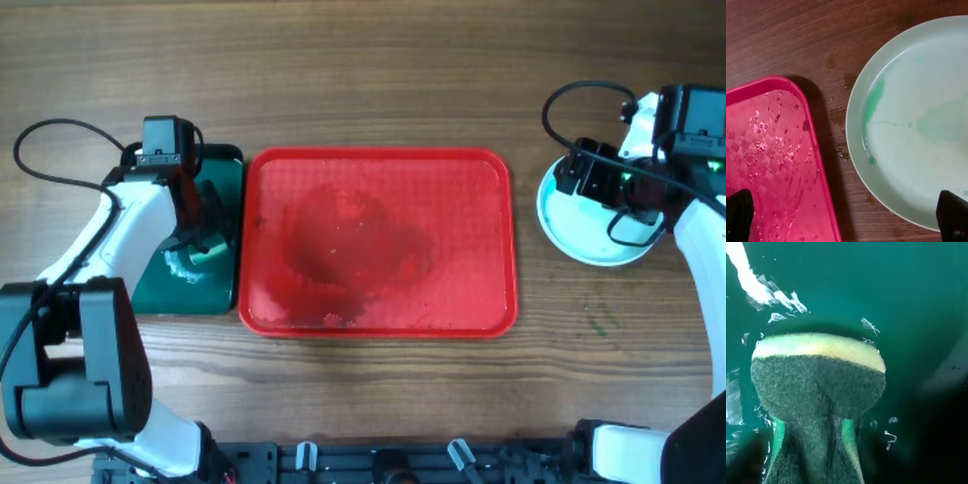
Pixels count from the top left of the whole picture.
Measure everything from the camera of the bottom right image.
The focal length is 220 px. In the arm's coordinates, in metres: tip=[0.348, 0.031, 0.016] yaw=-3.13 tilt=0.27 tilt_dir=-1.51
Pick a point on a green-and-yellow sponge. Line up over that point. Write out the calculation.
Green-and-yellow sponge: pixel (816, 384)
Spot straight below the gripper: (815, 440)
Gap right in the picture ≈ 0.000 m
Gap up in the picture ≈ 0.028 m
Picture right, in the arm's axes = (cos(yaw), sin(yaw)) = (cos(-3.13), sin(-3.13)) = (-1.000, -0.012)
Picture up, in the arm's axes = (-sin(yaw), cos(yaw)) = (0.012, -1.000)
Move = gap right · picture right + gap up · picture up = 0.000 · (-1.000, -0.012) + 0.028 · (0.012, -1.000) = (0.000, -0.028) m
Goal = tip + move = (0.348, 0.031) + (0.000, -0.028) = (0.348, 0.003) m
Length of the move = √(0.000² + (-0.028)²) = 0.028 m
Lined up before the move (within 0.02 m)? 0.028 ≥ 0.02, so no
